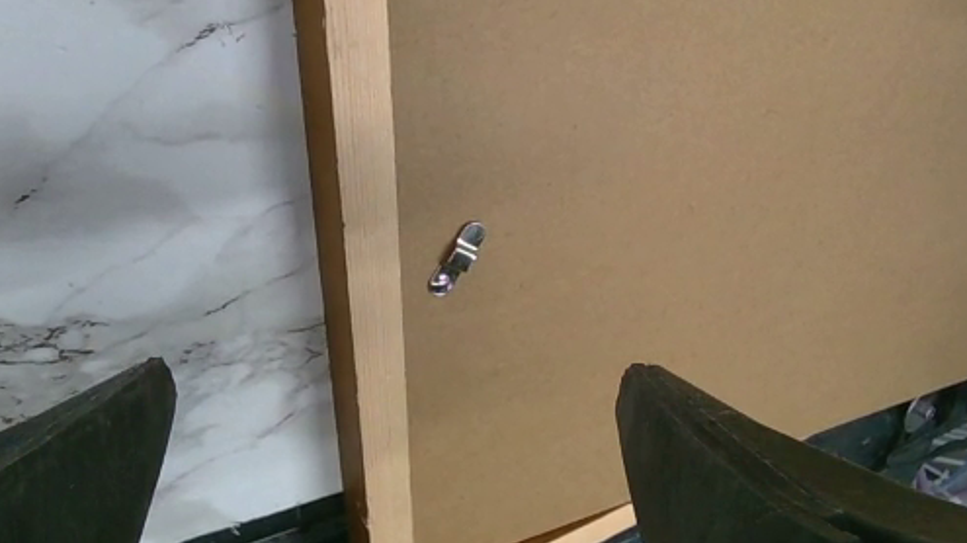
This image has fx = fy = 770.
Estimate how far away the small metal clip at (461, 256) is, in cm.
22.0
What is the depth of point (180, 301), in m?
0.192
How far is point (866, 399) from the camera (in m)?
0.356
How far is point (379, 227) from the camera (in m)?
0.189
